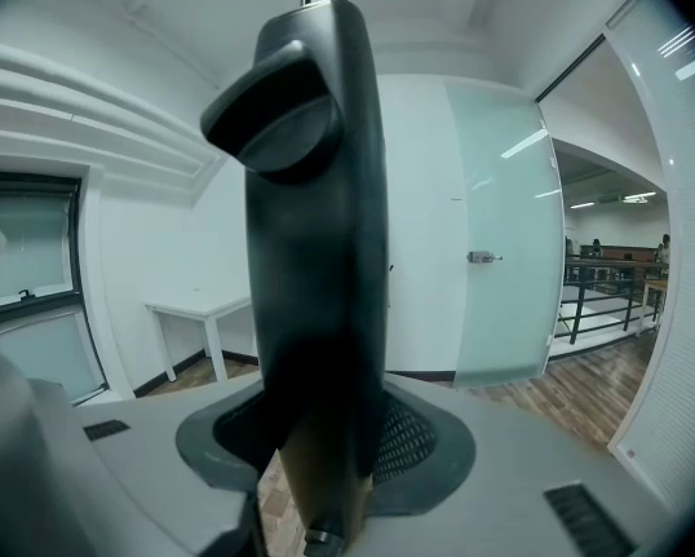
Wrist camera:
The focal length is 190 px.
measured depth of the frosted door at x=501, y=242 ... 1.217 meters
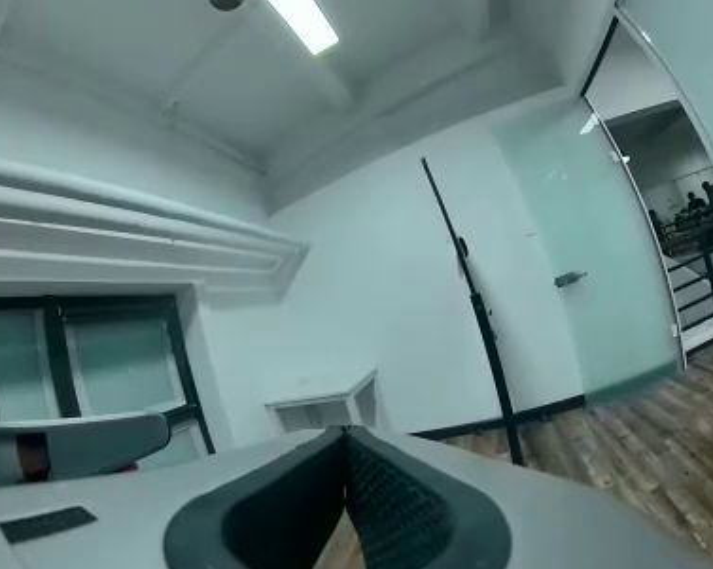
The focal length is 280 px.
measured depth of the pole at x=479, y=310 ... 1.005 meters
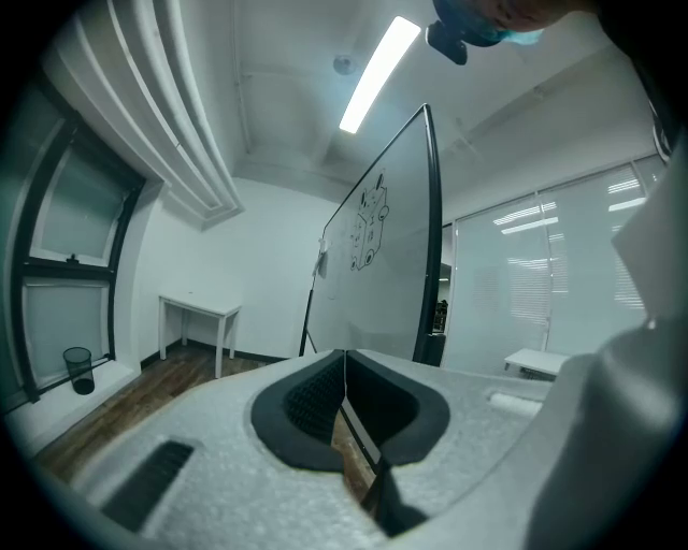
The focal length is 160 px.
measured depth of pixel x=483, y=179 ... 1.631 meters
